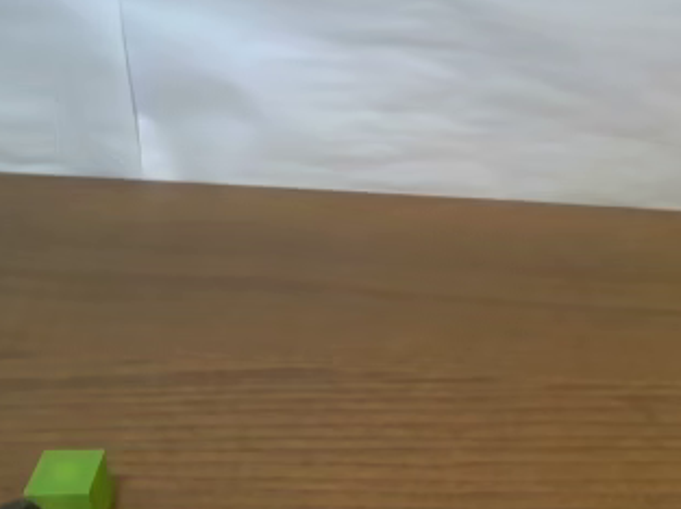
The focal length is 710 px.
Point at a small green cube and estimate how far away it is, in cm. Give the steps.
Pixel: (70, 483)
Edge pixels: (25, 493), (112, 493)
Size in pixels = 112 - 25 = 87 px
Actual size ≈ 3.4 cm
Depth = focal length × actual size / size in pixels = 710 × 3.4 / 87 = 27.7 cm
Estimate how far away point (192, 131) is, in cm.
61.3
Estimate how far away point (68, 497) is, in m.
0.29
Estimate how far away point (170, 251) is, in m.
0.53
